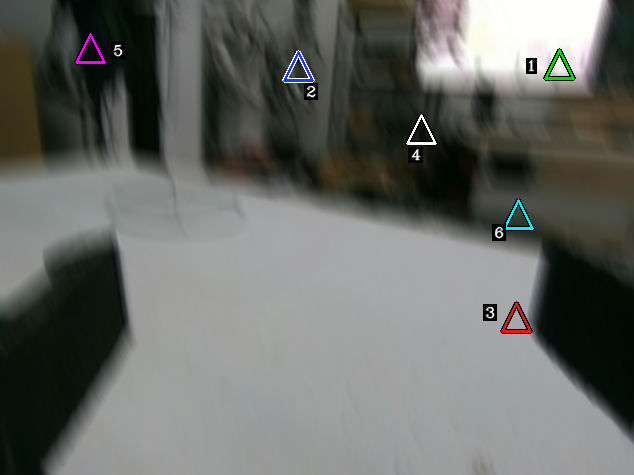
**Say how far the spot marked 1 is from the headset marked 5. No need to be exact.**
1.6 m

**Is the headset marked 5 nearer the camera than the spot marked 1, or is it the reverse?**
the headset marked 5

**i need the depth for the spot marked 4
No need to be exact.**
2.9 m

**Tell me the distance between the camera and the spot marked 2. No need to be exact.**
2.9 m

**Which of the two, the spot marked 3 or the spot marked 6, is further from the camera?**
the spot marked 6

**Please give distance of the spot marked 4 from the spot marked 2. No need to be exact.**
0.9 m

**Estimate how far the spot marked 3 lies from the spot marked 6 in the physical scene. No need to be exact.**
1.7 m

